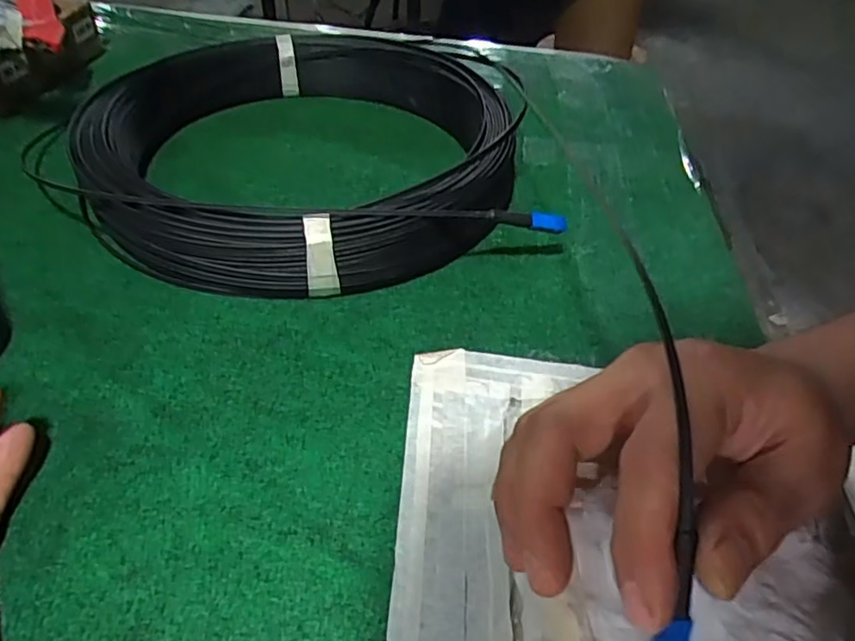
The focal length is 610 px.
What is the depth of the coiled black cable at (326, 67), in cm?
44.3
